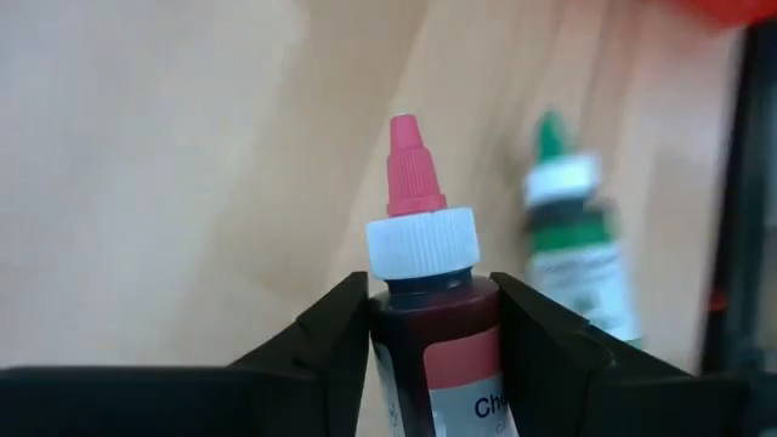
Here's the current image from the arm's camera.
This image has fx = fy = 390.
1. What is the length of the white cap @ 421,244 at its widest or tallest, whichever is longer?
about 0.024 metres
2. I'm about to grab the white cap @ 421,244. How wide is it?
about 0.013 metres
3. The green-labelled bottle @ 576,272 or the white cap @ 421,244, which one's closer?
the white cap
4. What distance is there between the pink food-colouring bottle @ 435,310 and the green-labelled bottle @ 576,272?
about 0.101 metres
